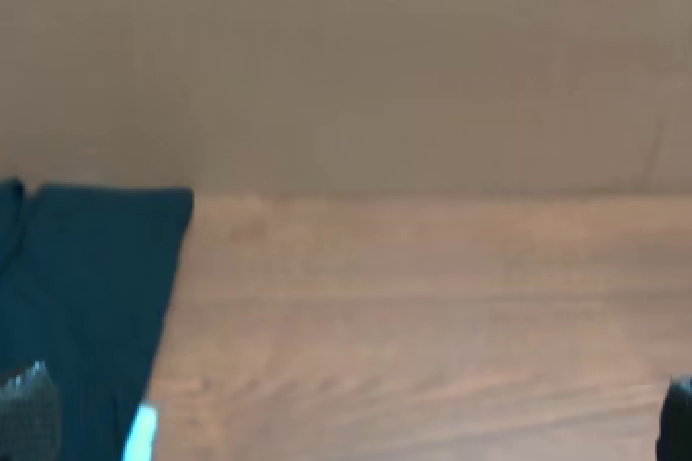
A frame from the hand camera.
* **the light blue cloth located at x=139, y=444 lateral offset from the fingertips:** left: 15 centimetres
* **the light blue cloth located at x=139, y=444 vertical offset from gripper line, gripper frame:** down: 27 centimetres
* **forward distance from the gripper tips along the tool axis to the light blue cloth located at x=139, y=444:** 23 centimetres
